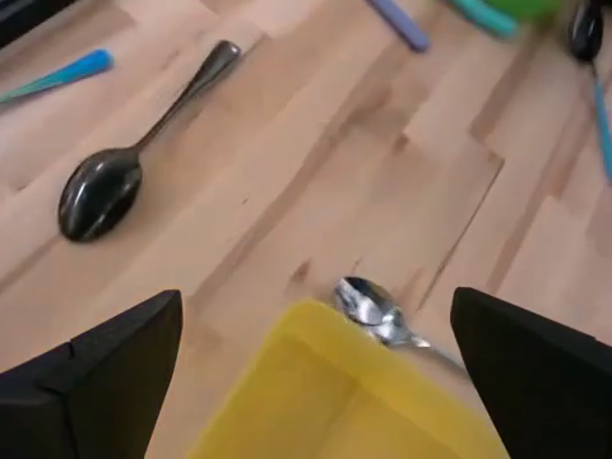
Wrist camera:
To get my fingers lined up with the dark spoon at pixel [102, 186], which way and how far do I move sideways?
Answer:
left: 0.125 metres
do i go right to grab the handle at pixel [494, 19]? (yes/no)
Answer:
yes
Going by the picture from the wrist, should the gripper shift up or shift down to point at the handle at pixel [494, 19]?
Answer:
up
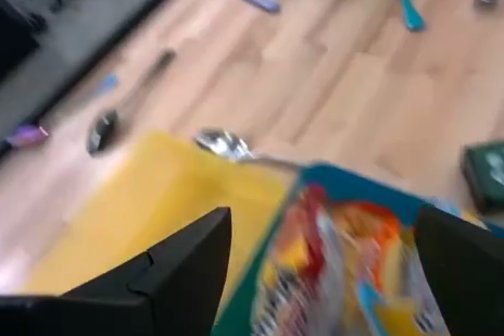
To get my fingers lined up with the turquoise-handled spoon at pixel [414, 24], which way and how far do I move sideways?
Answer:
right: 0.147 metres
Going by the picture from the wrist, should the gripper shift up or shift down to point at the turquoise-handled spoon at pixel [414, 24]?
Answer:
up
